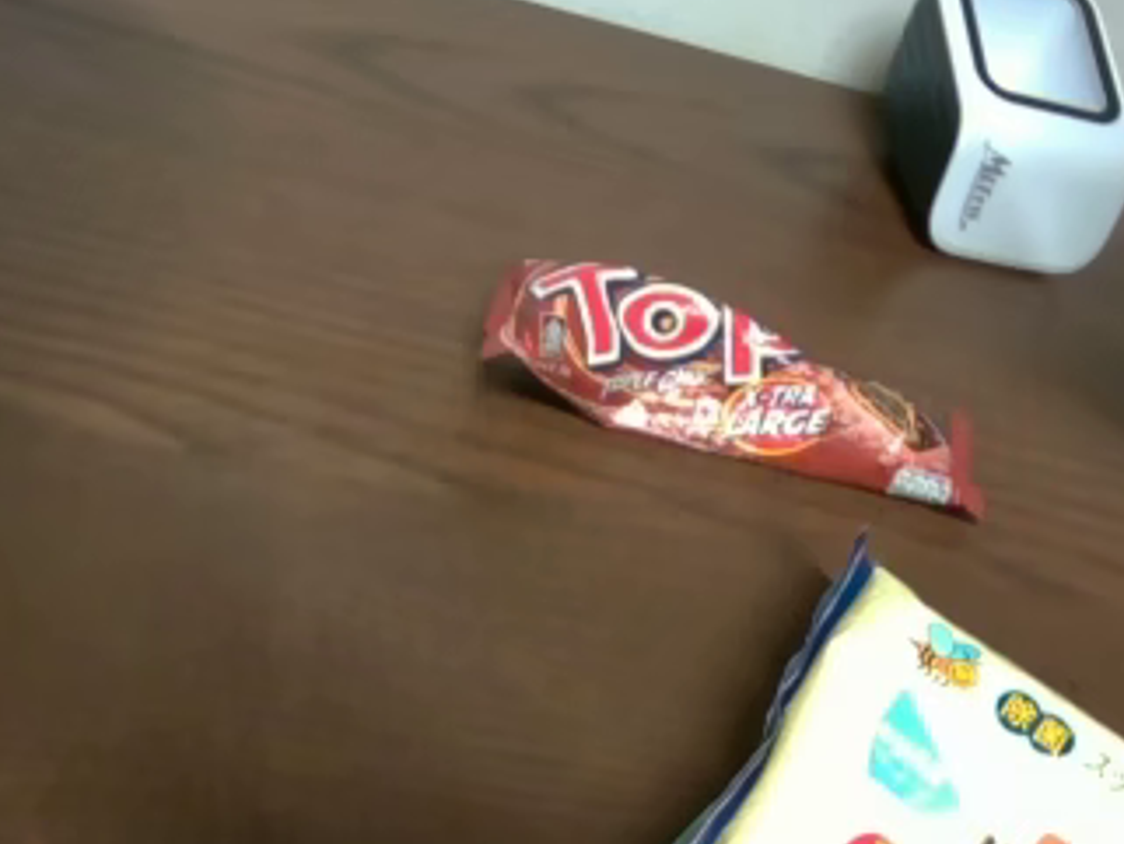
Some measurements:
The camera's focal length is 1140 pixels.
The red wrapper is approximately 3.7 cm in width.
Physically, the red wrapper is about 15.9 cm in length.
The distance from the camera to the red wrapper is 33.3 cm.
